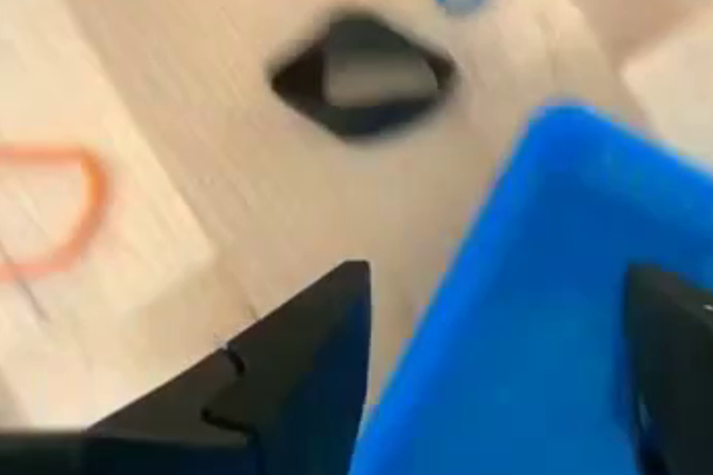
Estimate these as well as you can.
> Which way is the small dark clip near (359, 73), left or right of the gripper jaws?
left
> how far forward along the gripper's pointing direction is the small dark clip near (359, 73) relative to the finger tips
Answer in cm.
approximately 11.3 centimetres
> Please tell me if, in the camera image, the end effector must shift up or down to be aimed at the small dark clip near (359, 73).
up
